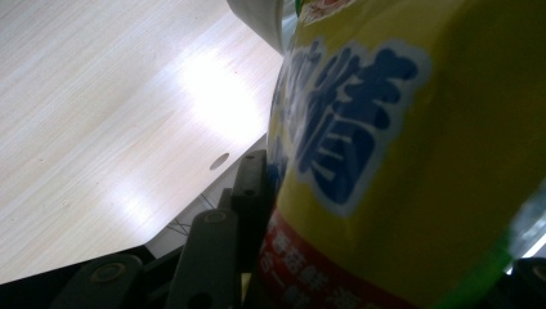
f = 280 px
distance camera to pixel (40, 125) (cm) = 21.3
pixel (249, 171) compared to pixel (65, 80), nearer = pixel (249, 171)
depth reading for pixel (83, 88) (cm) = 21.1
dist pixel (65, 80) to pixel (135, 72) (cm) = 5.1
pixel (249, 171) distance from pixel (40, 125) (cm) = 20.1
